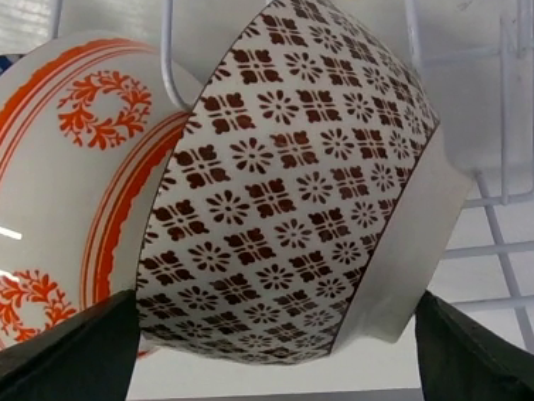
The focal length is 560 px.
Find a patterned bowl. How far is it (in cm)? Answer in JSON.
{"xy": [306, 139], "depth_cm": 11.9}
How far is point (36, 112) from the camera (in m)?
0.137
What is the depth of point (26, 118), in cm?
13.6
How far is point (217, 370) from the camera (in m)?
0.333
